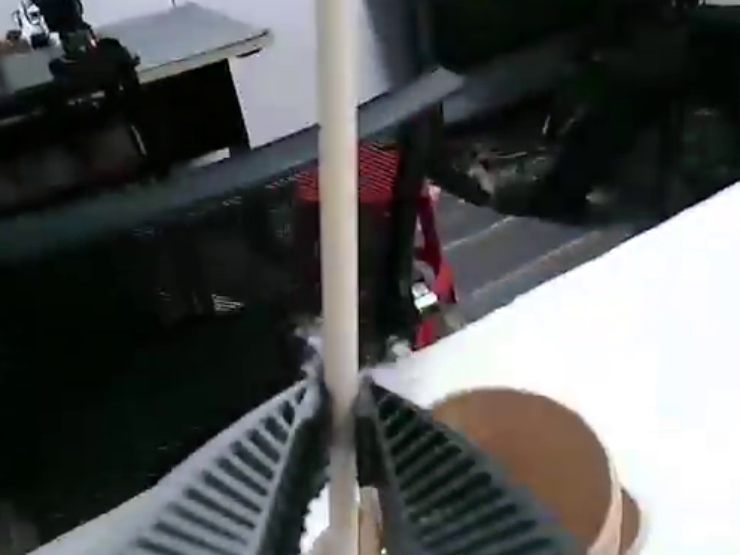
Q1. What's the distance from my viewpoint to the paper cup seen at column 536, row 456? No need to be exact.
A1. 25 cm

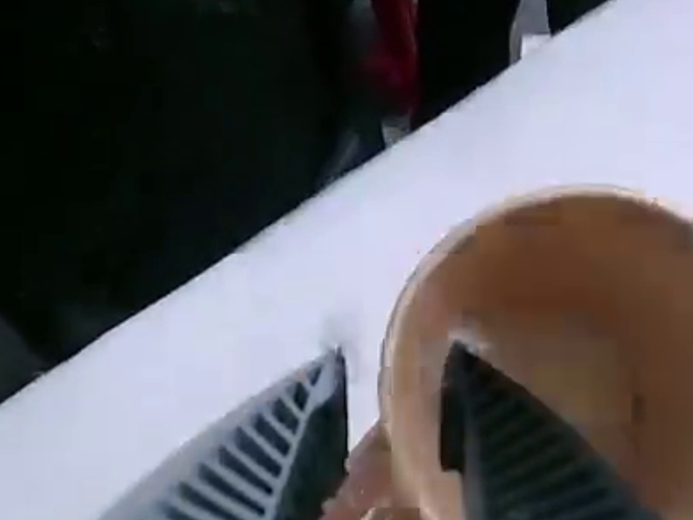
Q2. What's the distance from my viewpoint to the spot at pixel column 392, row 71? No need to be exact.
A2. 127 cm

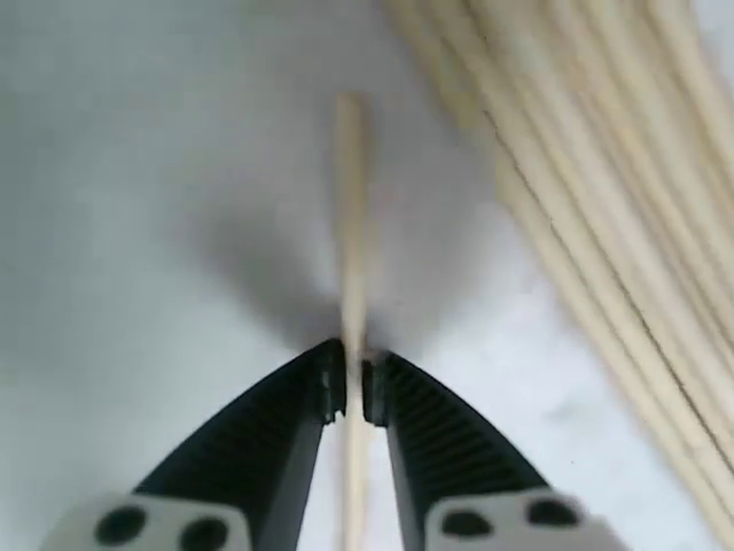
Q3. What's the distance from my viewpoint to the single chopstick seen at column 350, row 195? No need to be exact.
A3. 13 cm

